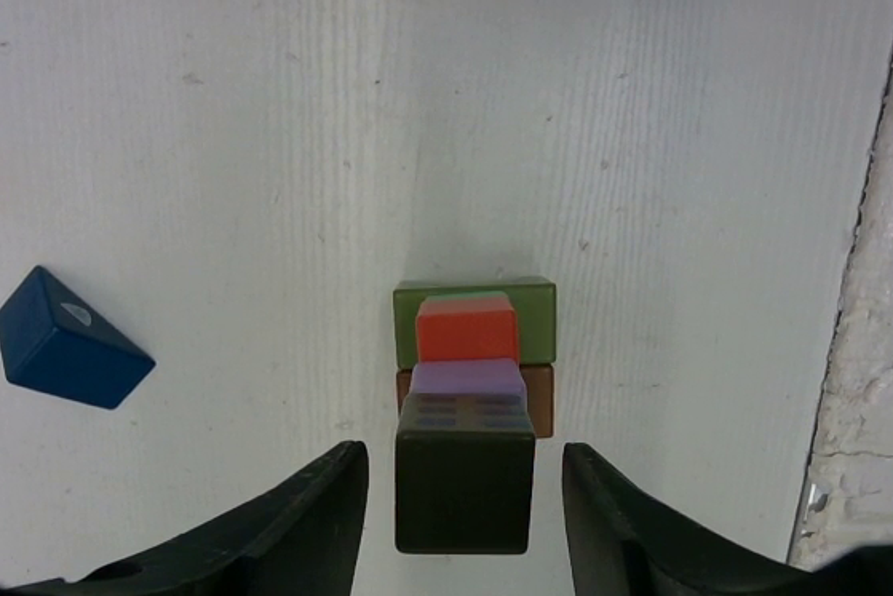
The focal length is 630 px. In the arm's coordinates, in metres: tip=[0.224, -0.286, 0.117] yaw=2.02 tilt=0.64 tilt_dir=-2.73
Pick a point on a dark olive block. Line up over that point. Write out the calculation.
Dark olive block: at (464, 492)
Spot straight below the gripper: (457, 488)
Gap right in the picture ≈ 0.001 m
Gap up in the picture ≈ 0.003 m
Picture right, in the arm's axes = (cos(yaw), sin(yaw)) = (cos(2.02), sin(2.02)) = (-0.434, 0.901)
Picture up, in the arm's axes = (-sin(yaw), cos(yaw)) = (-0.901, -0.434)
Move = gap right × picture right + gap up × picture up = 0.001 × (-0.434, 0.901) + 0.003 × (-0.901, -0.434) = (-0.003, 0.000) m
New position = tip + move = (0.224, -0.286) + (-0.003, 0.000) = (0.221, -0.286) m
Length of the move = √((-0.003)² + 0.000²) = 0.003 m
Lined up before moving (within 0.02 m)? 0.003 < 0.02, so yes
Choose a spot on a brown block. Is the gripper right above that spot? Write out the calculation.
Brown block: at (539, 400)
Spot straight below the gripper: (457, 488)
Gap right in the picture ≈ 0.030 m
Gap up in the picture ≈ 0.001 m
Picture right, in the arm's axes = (cos(yaw), sin(yaw)) = (cos(2.02), sin(2.02)) = (-0.434, 0.901)
Picture up, in the arm's axes = (-sin(yaw), cos(yaw)) = (-0.901, -0.434)
Move = gap right × picture right + gap up × picture up = 0.030 × (-0.434, 0.901) + 0.001 × (-0.901, -0.434) = (-0.014, 0.027) m
New position = tip + move = (0.224, -0.286) + (-0.014, 0.027) = (0.210, -0.259) m
Length of the move = √((-0.014)² + 0.027²) = 0.030 m
Lined up (within 0.02 m)? 0.030 ≥ 0.02, so no
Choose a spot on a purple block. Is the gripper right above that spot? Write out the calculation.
Purple block: at (467, 377)
Spot straight below the gripper: (457, 488)
Gap right in the picture ≈ 0.002 m
Gap up in the picture ≈ 0.021 m
Picture right, in the arm's axes = (cos(yaw), sin(yaw)) = (cos(2.02), sin(2.02)) = (-0.434, 0.901)
Picture up, in the arm's axes = (-sin(yaw), cos(yaw)) = (-0.901, -0.434)
Move = gap right × picture right + gap up × picture up = 0.002 × (-0.434, 0.901) + 0.021 × (-0.901, -0.434) = (-0.020, -0.007) m
New position = tip + move = (0.224, -0.286) + (-0.020, -0.007) = (0.204, -0.293) m
Length of the move = √((-0.020)² + (-0.007)²) = 0.021 m
Lined up (within 0.02 m)? 0.021 ≥ 0.02, so no
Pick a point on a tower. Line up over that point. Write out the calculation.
Tower: at (467, 413)
Spot straight below the gripper: (457, 488)
Gap right in the picture ≈ 0.002 m
Gap up in the picture ≈ 0.018 m
Picture right, in the arm's axes = (cos(yaw), sin(yaw)) = (cos(2.02), sin(2.02)) = (-0.434, 0.901)
Picture up, in the arm's axes = (-sin(yaw), cos(yaw)) = (-0.901, -0.434)
Move = gap right × picture right + gap up × picture up = 0.002 × (-0.434, 0.901) + 0.018 × (-0.901, -0.434) = (-0.017, -0.006) m
New position = tip + move = (0.224, -0.286) + (-0.017, -0.006) = (0.207, -0.292) m
Length of the move = √((-0.017)² + (-0.006)²) = 0.018 m
Lined up before moving (within 0.02 m)? 0.018 < 0.02, so yes
